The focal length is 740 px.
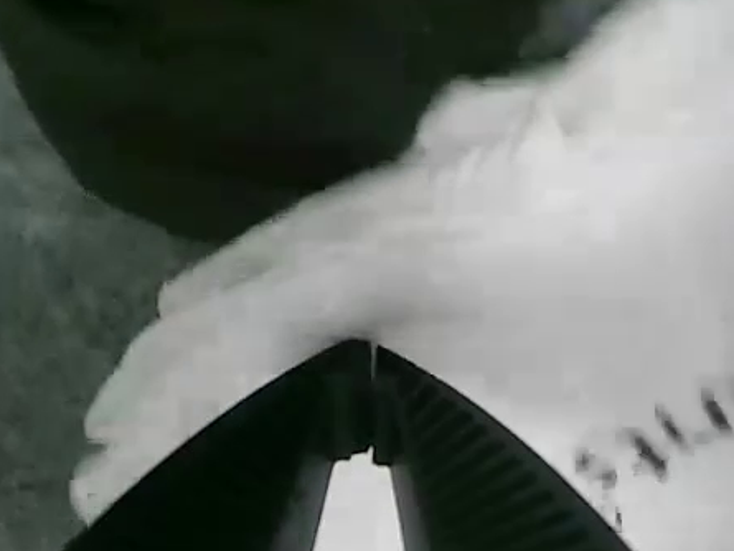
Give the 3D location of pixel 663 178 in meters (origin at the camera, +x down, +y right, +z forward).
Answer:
(-0.017, 0.052, 0.128)

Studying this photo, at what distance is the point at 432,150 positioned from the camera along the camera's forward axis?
0.421 ft

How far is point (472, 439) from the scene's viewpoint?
0.11 meters

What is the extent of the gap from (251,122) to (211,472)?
5.4 cm

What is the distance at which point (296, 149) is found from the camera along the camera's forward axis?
0.410ft

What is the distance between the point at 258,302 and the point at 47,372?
0.196 feet

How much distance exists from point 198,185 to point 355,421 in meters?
0.05

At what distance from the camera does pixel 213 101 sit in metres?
0.12

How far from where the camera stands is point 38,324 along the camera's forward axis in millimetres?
162

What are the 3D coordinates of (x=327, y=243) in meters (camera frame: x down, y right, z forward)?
(-0.006, -0.007, 0.133)

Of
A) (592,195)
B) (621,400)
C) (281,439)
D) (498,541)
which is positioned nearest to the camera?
(498,541)

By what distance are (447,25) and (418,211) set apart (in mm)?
32

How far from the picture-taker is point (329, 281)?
5.34 inches

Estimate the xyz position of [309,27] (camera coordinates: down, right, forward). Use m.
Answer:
(-0.039, -0.009, 0.116)

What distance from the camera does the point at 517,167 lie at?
13.0cm

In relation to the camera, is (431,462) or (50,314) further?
(50,314)

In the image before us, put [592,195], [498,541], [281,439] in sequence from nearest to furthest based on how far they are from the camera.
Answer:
[498,541] → [281,439] → [592,195]

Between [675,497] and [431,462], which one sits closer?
[431,462]

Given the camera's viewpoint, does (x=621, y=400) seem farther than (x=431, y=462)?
Yes

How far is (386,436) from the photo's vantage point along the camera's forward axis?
12.1 cm

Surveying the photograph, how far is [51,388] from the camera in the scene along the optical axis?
0.17 m

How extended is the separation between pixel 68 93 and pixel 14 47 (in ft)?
0.03
